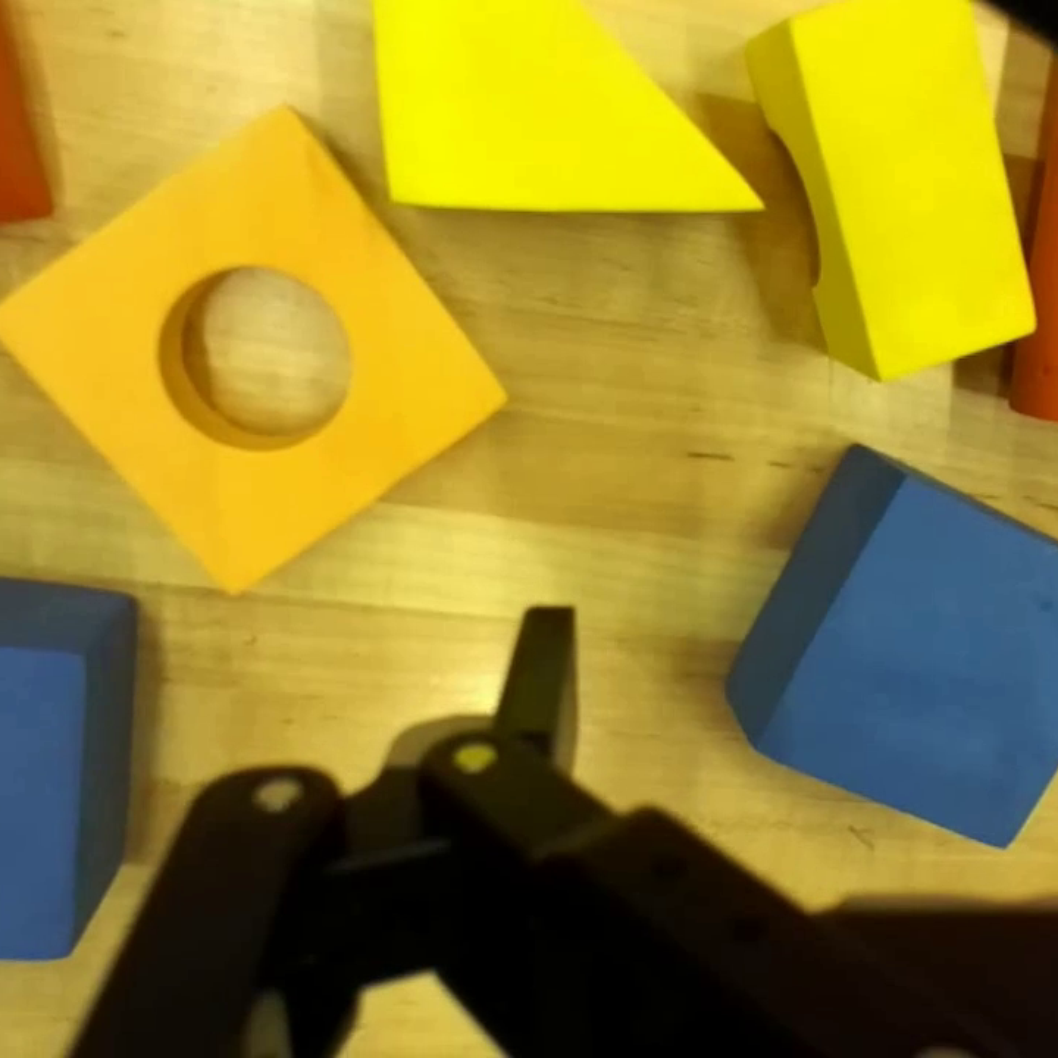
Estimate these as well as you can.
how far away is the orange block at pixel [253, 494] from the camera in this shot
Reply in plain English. I'd estimate 231 mm.
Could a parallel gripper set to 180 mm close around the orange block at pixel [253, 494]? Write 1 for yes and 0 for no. 1
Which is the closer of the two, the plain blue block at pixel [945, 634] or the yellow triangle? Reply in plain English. The yellow triangle.
